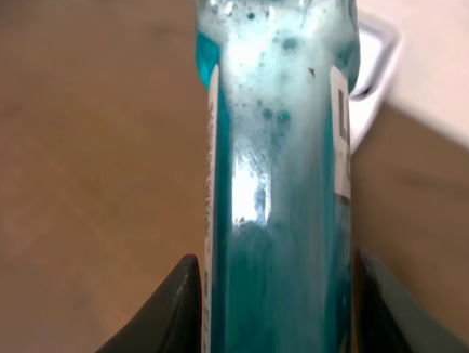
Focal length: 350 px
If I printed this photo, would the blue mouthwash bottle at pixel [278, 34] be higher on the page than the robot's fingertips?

yes

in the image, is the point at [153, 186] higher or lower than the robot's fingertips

higher

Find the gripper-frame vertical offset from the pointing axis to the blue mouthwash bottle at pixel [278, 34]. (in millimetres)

up by 63 millimetres

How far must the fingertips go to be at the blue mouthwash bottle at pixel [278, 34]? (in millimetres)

65 millimetres

